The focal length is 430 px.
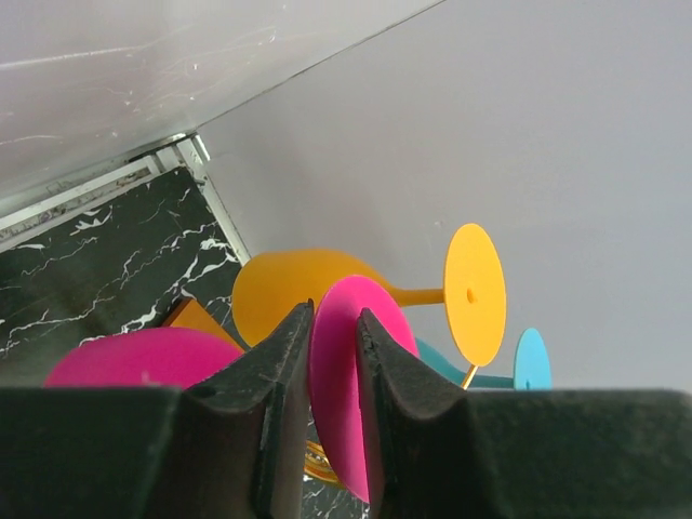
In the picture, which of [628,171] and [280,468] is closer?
[280,468]

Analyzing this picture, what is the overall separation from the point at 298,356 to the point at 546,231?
1.074 feet

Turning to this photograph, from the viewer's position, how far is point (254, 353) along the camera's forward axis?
99mm

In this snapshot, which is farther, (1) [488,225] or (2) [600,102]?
(1) [488,225]

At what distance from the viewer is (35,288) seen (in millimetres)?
359

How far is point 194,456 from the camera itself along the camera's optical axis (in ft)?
0.121

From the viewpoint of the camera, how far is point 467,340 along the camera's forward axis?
0.699 ft

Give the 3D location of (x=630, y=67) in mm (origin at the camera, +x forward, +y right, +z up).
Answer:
(277, 194, 129)

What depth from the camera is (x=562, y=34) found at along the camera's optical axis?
0.285m

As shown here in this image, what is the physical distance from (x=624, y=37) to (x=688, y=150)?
0.293 ft

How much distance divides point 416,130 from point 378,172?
0.057m

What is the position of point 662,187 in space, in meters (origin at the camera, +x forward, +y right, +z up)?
(0.304, 0.236, 0.054)

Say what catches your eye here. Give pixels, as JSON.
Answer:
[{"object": "orange wine glass", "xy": [304, 290]}]

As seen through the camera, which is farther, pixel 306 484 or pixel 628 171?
pixel 306 484

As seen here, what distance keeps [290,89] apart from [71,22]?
343 mm

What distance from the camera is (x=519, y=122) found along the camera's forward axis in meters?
0.327

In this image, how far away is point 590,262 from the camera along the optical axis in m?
0.357

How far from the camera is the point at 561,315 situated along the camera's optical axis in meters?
0.397
